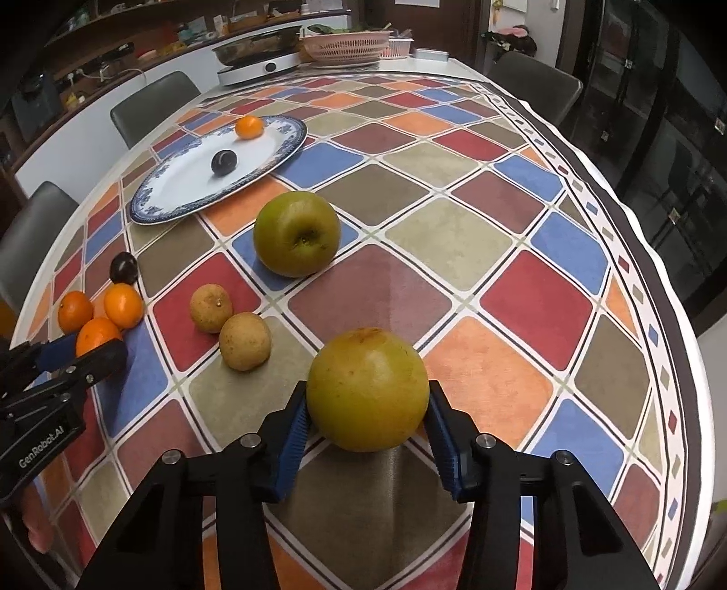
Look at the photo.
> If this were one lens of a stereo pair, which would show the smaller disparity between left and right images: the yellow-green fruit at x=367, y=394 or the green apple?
the green apple
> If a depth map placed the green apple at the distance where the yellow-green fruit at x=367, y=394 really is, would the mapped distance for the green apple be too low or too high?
too low
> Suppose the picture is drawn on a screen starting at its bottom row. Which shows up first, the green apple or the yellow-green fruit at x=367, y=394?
the yellow-green fruit
